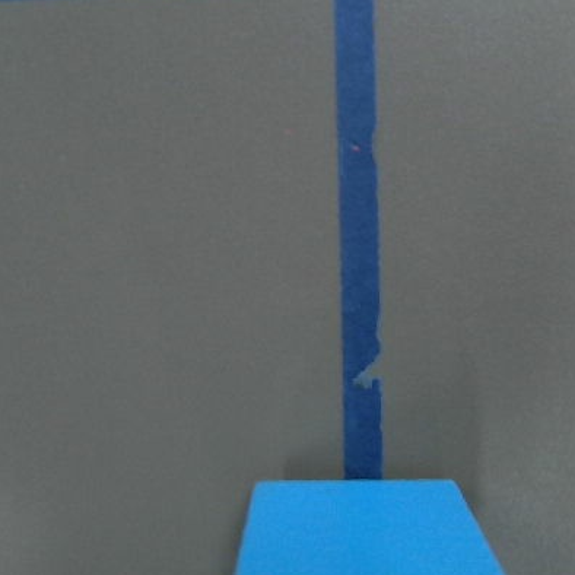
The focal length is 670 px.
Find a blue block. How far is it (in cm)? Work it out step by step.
Pixel: (352, 549)
Endpoints: (241, 549), (489, 549)
Size in pixels = 489 − 241 = 248 px
Actual size ≈ 4.8 cm
Depth = focal length × actual size ÷ size in pixels = 670 × 4.8 ÷ 248 = 13.0 cm
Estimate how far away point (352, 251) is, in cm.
17.2
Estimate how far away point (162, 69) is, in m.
0.17
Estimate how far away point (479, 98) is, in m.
0.17
